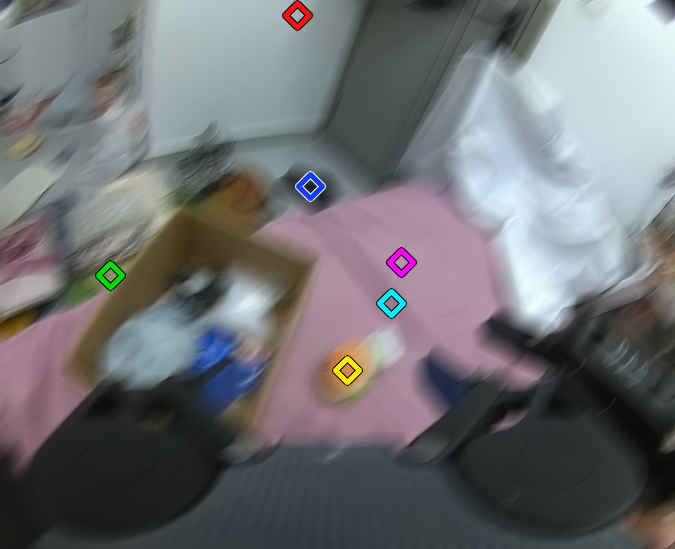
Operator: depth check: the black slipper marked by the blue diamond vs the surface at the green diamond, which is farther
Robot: The black slipper marked by the blue diamond
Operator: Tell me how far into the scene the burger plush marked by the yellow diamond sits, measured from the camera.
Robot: 29 cm
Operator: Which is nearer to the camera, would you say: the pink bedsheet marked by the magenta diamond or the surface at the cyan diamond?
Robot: The surface at the cyan diamond
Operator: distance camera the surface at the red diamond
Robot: 86 cm
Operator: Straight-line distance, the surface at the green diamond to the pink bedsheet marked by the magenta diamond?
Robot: 76 cm
